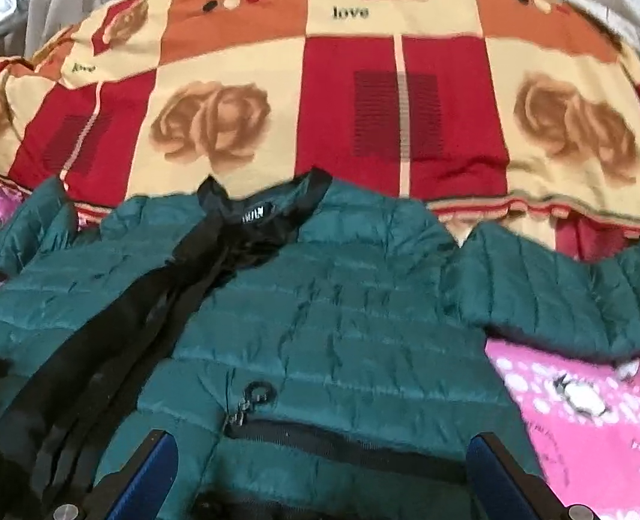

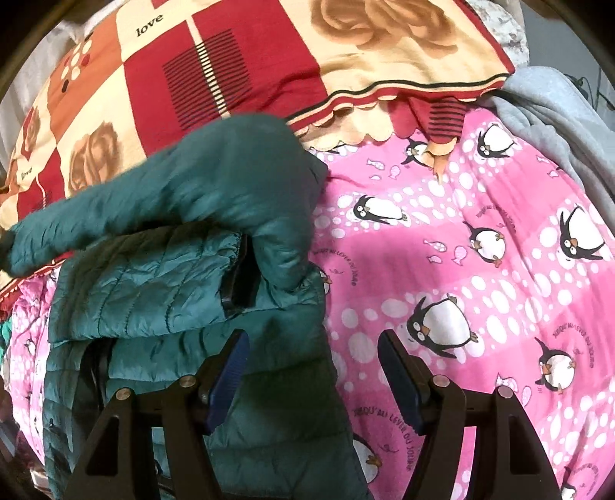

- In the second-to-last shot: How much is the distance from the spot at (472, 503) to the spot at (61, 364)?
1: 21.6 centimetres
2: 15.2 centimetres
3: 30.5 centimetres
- 1
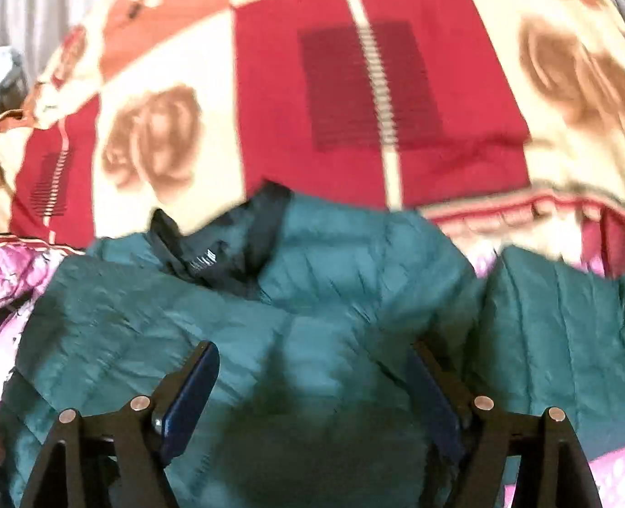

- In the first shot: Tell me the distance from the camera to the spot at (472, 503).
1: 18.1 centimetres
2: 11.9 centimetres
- 2
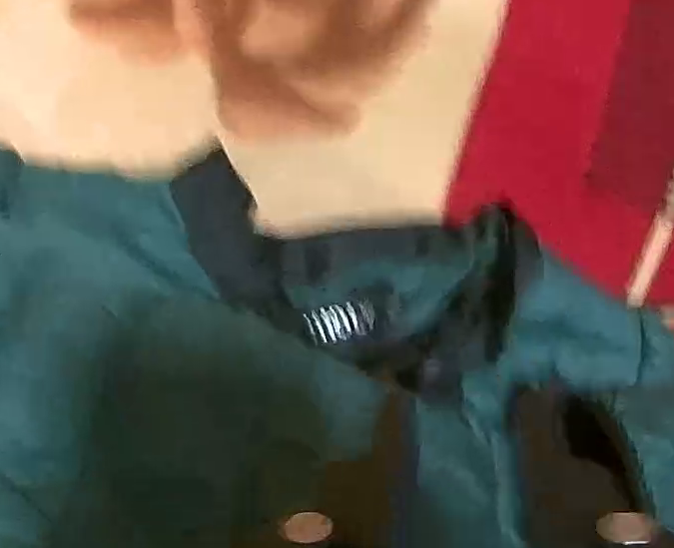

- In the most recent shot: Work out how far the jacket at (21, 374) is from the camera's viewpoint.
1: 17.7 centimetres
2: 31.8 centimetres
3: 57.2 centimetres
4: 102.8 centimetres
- 1
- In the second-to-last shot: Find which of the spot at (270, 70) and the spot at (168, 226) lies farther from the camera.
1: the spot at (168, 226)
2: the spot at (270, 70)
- 1
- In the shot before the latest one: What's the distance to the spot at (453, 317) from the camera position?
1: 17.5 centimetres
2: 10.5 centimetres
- 1
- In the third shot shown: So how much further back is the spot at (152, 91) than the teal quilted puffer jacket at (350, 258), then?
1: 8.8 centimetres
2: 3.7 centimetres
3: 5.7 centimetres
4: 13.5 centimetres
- 3
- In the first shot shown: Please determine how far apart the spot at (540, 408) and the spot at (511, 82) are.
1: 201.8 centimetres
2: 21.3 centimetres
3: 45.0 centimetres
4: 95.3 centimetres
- 3
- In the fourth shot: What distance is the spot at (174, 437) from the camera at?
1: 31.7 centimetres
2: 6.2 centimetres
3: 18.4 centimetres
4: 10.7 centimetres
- 3
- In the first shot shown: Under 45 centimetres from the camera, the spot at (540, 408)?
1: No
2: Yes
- 2
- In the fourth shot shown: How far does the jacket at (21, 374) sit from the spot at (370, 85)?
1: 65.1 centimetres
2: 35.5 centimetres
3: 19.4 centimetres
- 3
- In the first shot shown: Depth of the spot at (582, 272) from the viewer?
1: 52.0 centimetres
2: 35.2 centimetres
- 2
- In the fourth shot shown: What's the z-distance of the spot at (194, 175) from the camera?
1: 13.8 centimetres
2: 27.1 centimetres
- 2
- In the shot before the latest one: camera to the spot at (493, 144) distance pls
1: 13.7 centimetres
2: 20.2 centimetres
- 2
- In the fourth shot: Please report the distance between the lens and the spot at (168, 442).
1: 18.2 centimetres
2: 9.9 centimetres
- 1
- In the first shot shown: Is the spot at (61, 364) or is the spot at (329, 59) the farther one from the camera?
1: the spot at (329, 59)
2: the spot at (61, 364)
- 1
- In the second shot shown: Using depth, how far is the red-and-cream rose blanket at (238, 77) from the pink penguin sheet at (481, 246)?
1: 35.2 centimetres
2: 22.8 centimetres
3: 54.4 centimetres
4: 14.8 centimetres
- 1
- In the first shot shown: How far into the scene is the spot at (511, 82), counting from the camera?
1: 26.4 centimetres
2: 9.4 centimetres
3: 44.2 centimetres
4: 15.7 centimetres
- 3
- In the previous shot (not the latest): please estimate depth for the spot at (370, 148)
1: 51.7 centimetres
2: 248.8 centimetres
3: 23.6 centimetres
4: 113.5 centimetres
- 3
